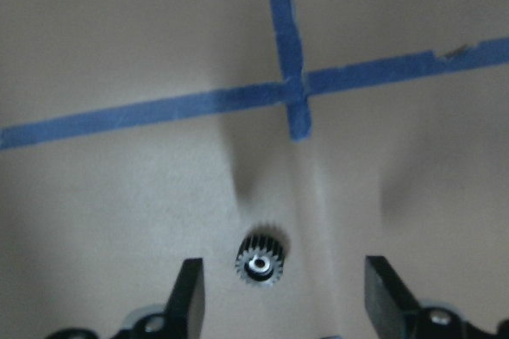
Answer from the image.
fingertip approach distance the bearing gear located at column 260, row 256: 2.3 cm.
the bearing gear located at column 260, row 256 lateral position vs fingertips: Left by 0.9 cm.
